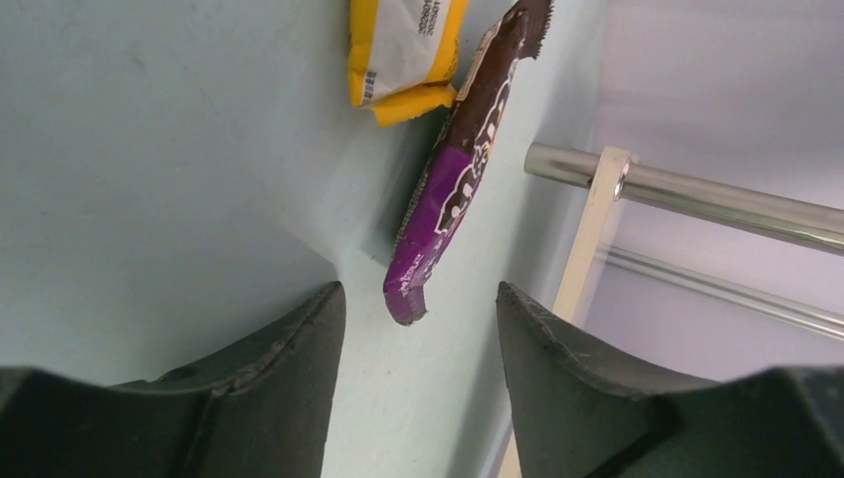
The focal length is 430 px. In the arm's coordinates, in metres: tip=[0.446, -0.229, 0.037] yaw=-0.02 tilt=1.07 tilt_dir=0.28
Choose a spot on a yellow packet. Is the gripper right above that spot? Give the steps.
Yellow packet: pixel (404, 50)
Spot straight below the gripper: (396, 282)
Offset right in the image ≈ 0.004 m
Offset up in the image ≈ 0.077 m
Image right, in the arm's axes = (cos(yaw), sin(yaw)) = (cos(-0.02), sin(-0.02)) = (1.000, -0.020)
Image up, in the arm's axes = (-sin(yaw), cos(yaw)) = (0.020, 1.000)
Move = offset right * image right + offset up * image up = 0.004 * (1.000, -0.020) + 0.077 * (0.020, 1.000) = (0.006, 0.077) m
Target = tip + move = (0.446, -0.229) + (0.006, 0.077) = (0.452, -0.152) m
Distance to move = sqrt(0.006^2 + 0.077^2) = 0.077 m
Lined up (within 0.02 m)? 0.077 >= 0.02, so no
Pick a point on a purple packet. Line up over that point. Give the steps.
Purple packet: pixel (454, 189)
Spot straight below the gripper: (396, 282)
Offset right in the image ≈ 0.029 m
Offset up in the image ≈ 0.026 m
Image right, in the arm's axes = (cos(yaw), sin(yaw)) = (cos(-0.02), sin(-0.02)) = (1.000, -0.020)
Image up, in the arm's axes = (-sin(yaw), cos(yaw)) = (0.020, 1.000)
Move = offset right * image right + offset up * image up = 0.029 * (1.000, -0.020) + 0.026 * (0.020, 1.000) = (0.030, 0.025) m
Target = tip + move = (0.446, -0.229) + (0.030, 0.025) = (0.476, -0.204) m
Distance to move = sqrt(0.030^2 + 0.025^2) = 0.039 m
Lined up before the move (within 0.02 m)? 0.039 >= 0.02, so no
